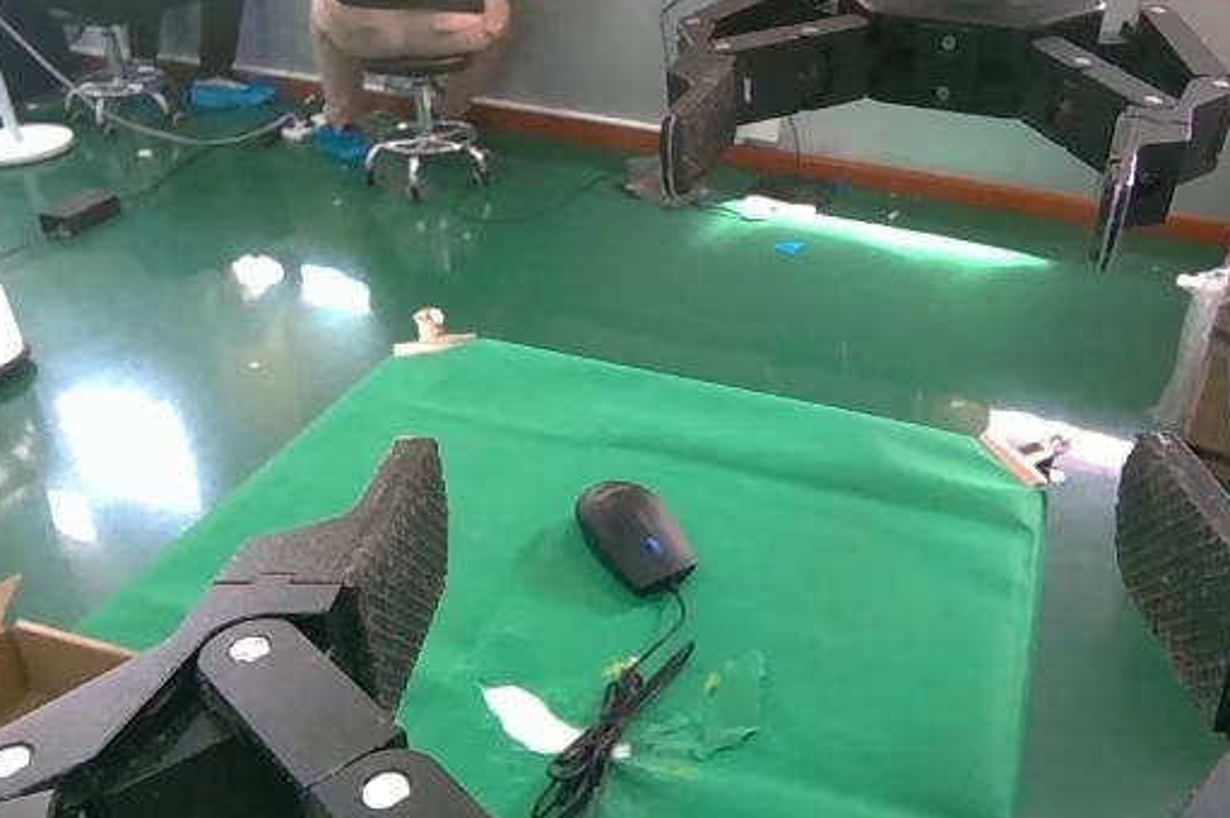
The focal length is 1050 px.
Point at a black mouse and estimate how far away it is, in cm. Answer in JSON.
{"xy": [636, 537], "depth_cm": 73.2}
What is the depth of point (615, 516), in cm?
74.3
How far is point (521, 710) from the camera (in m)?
0.635
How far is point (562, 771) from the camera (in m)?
0.595
